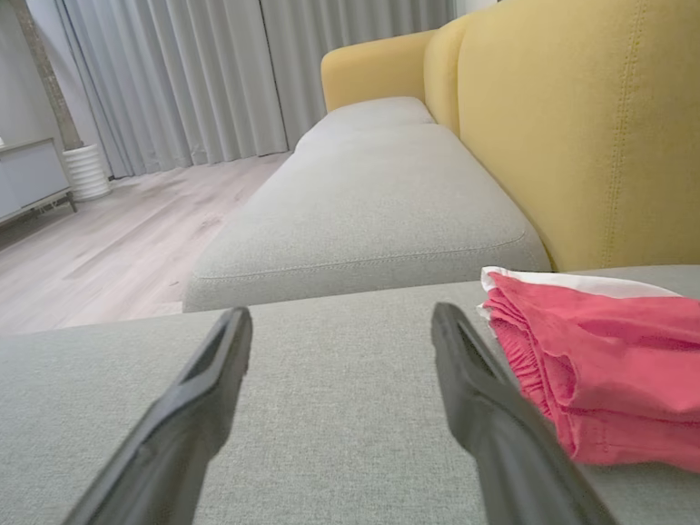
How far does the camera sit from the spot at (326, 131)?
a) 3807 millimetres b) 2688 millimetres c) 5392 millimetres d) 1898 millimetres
d
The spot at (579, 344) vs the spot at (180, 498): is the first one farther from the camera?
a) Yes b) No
a
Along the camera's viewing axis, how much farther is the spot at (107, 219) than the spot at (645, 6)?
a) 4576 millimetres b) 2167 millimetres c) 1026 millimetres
b
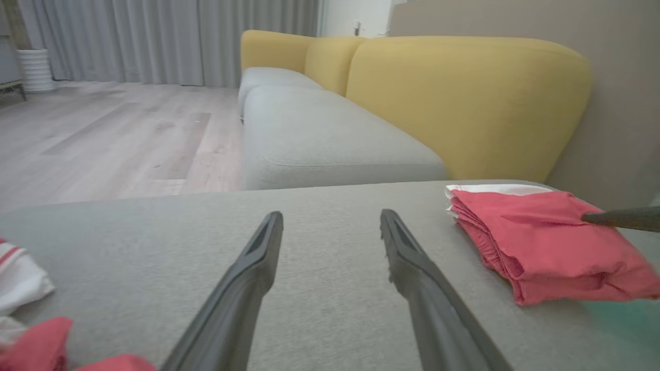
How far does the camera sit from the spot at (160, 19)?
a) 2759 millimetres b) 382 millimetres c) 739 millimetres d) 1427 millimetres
a
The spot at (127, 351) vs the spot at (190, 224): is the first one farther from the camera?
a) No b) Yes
a
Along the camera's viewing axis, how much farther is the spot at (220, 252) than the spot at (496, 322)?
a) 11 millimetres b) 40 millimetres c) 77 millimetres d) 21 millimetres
b
